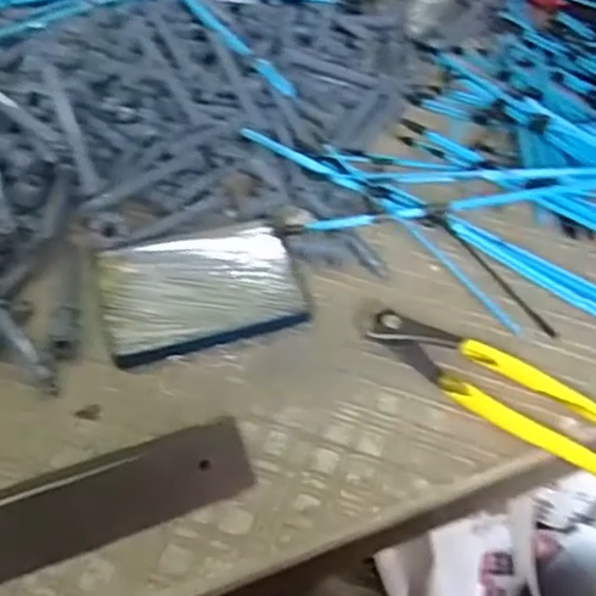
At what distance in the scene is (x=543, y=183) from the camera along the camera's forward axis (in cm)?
55.7

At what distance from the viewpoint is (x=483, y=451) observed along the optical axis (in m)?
0.44

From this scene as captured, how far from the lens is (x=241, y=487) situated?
424 millimetres

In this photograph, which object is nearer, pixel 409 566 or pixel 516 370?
pixel 516 370

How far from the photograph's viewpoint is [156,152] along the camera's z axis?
0.57 meters

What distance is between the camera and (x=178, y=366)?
47.8 cm

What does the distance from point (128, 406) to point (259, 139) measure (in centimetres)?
23.2

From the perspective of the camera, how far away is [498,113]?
2.127 ft

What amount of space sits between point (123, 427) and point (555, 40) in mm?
526

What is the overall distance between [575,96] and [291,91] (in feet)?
0.83

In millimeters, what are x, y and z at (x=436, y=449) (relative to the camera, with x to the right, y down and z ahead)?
(78, 85, 442)

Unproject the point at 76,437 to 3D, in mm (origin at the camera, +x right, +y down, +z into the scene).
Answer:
(-122, 76, 444)

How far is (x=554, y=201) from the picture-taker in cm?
55.1

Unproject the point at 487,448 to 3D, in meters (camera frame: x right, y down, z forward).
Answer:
(0.107, 0.084, 0.440)

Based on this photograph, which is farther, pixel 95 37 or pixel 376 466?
pixel 95 37

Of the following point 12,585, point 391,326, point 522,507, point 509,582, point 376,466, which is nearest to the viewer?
point 12,585

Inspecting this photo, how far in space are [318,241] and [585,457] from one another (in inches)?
8.72

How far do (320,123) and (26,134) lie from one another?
0.749 ft

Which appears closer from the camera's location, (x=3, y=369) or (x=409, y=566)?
(x=3, y=369)

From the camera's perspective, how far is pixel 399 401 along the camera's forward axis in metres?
0.46

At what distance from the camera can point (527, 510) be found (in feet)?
2.35

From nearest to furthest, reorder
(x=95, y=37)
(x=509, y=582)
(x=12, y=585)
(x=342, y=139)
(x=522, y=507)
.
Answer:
(x=12, y=585)
(x=95, y=37)
(x=342, y=139)
(x=522, y=507)
(x=509, y=582)

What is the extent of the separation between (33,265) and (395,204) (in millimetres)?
250
